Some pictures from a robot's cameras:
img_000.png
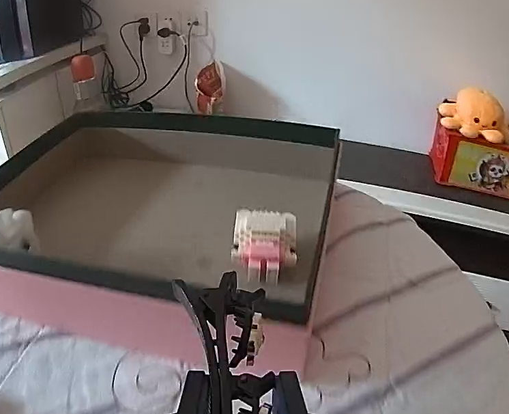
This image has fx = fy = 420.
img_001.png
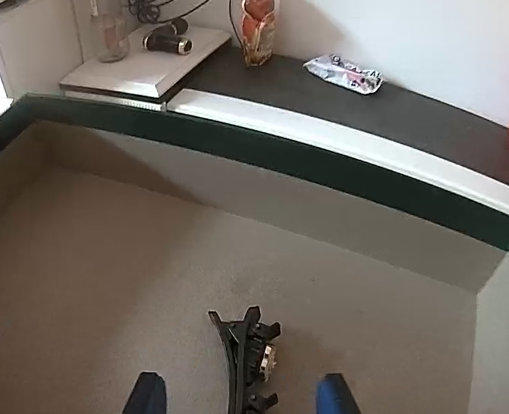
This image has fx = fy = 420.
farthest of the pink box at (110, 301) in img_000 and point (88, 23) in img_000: point (88, 23) in img_000
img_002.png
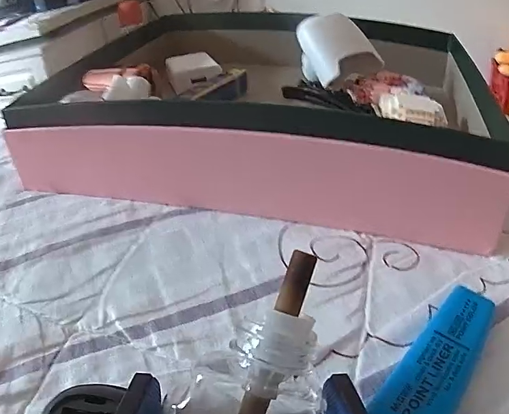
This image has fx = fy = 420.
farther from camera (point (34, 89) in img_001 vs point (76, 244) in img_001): point (34, 89) in img_001
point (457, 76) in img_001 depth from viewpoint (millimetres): 971
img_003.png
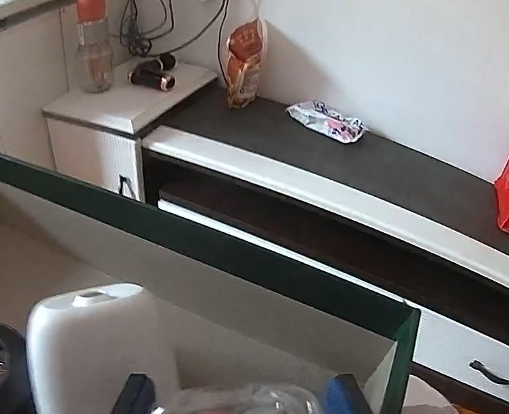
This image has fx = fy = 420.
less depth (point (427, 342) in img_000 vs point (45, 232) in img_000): point (427, 342) in img_000
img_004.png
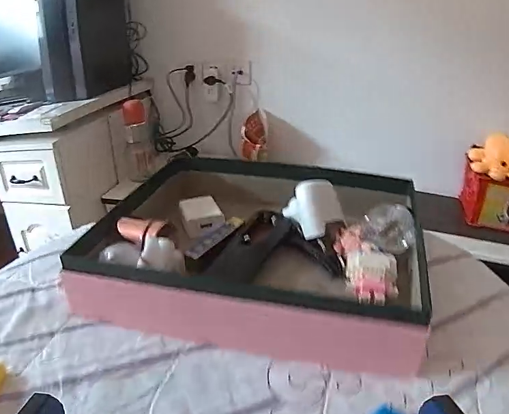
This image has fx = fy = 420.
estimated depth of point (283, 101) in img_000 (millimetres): 1323
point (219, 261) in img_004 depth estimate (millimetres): 368
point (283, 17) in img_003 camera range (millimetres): 997
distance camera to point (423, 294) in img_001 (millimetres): 198
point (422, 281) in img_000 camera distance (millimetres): 285
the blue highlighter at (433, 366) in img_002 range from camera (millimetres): 122
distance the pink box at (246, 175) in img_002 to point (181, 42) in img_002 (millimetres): 268
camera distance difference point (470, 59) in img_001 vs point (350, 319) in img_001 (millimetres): 740
